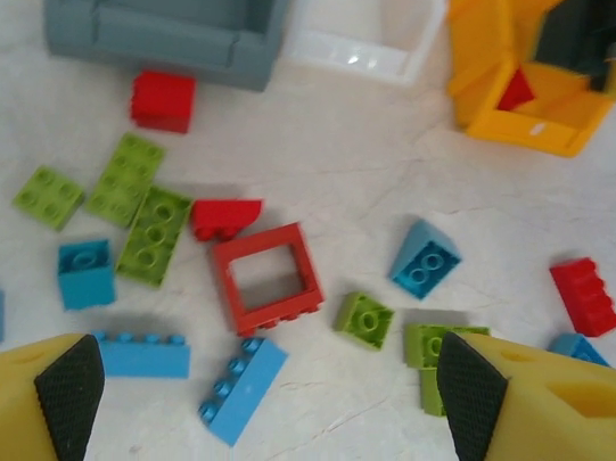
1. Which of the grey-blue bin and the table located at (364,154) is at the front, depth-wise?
The grey-blue bin.
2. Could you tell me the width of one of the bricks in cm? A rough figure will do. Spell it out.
Three centimetres.
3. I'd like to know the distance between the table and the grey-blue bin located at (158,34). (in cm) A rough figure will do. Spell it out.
Nineteen centimetres.
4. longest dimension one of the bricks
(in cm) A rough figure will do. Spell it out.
Six centimetres.
